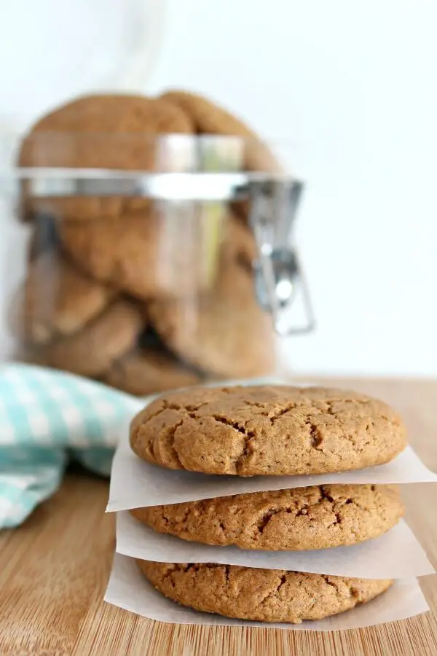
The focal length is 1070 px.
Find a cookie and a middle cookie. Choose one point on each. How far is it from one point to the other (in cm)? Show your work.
Cookie: pixel (266, 431), depth ≈ 29.9 cm
Middle cookie: pixel (282, 517), depth ≈ 30.2 cm
Offset in the image plane ≈ 2.5 cm
Depth offset = 30.2 - 29.9 = 0.3 cm
Straight-line distance = √(offset in the image plane² + depth offset²) = √(2.5² + 0.3²) = 2.5 cm
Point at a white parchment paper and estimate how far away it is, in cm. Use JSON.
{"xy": [172, 612], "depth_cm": 31.0}
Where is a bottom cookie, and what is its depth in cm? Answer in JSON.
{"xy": [259, 590], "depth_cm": 30.3}
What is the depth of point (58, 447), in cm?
42.1
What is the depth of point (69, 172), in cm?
43.0
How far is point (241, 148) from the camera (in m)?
0.445
